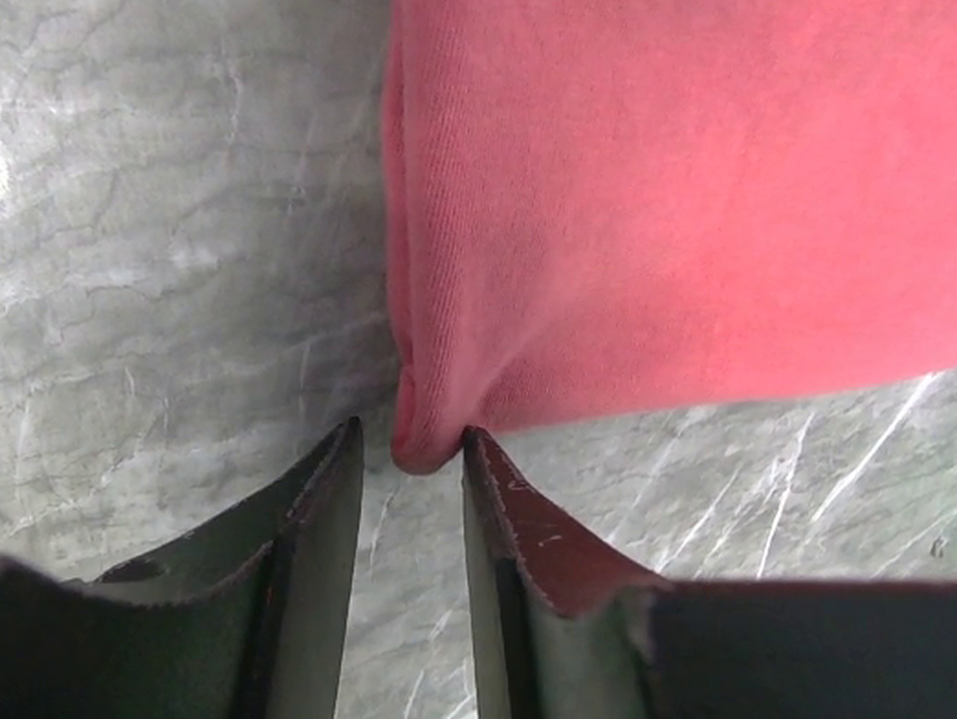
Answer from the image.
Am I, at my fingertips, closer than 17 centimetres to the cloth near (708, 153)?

Yes.

